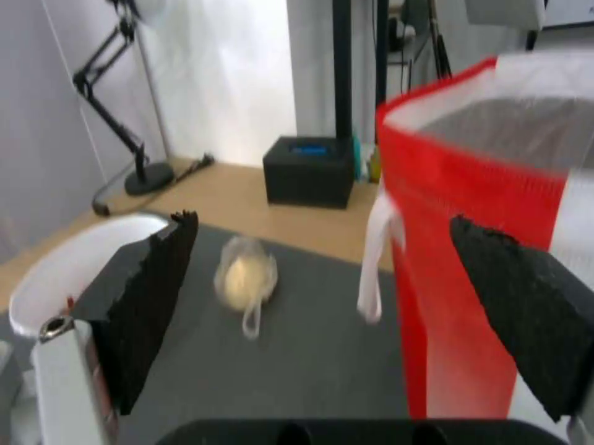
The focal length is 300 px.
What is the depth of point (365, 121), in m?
1.362
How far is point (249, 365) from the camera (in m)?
0.445
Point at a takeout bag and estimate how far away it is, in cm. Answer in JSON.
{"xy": [427, 247], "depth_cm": 17.5}
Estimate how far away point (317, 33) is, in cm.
87.1
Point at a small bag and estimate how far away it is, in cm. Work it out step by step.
Pixel: (245, 279)
Edges: (214, 277), (271, 294)
Apparent span = √((271 − 214)² + (294 − 277)²) = 59 px
True span ≈ 10.5 cm
Depth = focal length × true span ÷ apparent span = 300 × 10.5 ÷ 59 = 53.4 cm
